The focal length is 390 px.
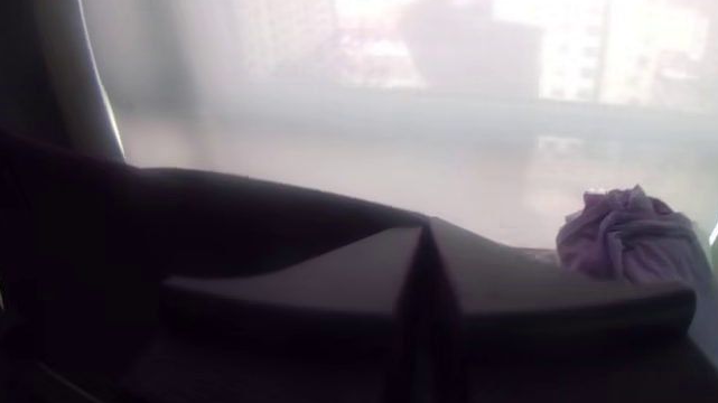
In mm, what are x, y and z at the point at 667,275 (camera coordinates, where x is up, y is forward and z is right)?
(-104, 325, 333)

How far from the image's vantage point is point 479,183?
772mm

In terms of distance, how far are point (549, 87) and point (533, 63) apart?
0.183 ft

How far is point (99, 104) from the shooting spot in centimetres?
118.3

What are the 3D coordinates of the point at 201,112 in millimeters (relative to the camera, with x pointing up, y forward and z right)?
(220, 967, -436)

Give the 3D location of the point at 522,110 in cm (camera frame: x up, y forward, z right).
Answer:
(16.3, 64.4, 29.8)

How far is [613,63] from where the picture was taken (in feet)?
1.719

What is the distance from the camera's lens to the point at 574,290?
1.74 inches

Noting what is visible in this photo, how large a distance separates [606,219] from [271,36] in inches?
27.78

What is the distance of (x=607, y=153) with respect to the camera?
63.2 cm

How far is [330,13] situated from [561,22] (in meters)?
0.425

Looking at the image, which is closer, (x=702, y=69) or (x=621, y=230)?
(x=621, y=230)

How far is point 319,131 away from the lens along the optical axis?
0.841 m

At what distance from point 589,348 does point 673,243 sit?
46.3cm

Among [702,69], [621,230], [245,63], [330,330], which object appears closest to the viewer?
[330,330]

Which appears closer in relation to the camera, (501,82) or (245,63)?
(501,82)

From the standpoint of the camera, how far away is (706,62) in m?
0.440

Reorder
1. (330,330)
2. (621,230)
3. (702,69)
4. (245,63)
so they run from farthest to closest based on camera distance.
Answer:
(245,63)
(702,69)
(621,230)
(330,330)

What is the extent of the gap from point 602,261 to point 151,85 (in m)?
1.158

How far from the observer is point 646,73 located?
507mm

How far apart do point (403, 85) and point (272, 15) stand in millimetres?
313

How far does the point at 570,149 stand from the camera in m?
0.656

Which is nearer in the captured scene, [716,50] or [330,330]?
[330,330]
